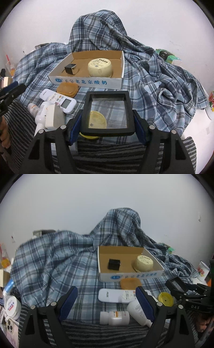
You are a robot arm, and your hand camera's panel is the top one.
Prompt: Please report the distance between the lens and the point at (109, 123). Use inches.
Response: 4

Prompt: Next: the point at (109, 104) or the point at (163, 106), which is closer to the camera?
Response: point at (109, 104)

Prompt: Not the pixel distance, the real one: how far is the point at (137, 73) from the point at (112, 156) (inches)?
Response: 9

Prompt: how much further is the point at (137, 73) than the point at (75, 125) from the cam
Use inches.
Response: 6

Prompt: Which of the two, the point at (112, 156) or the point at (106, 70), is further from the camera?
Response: point at (106, 70)

